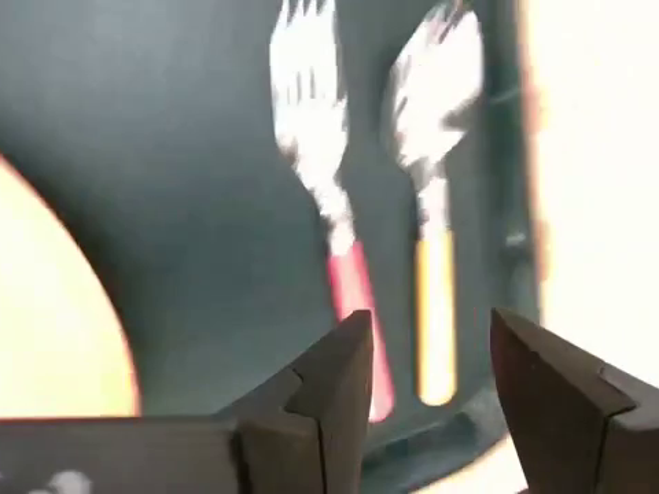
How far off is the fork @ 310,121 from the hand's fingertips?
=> Around 124 millimeters
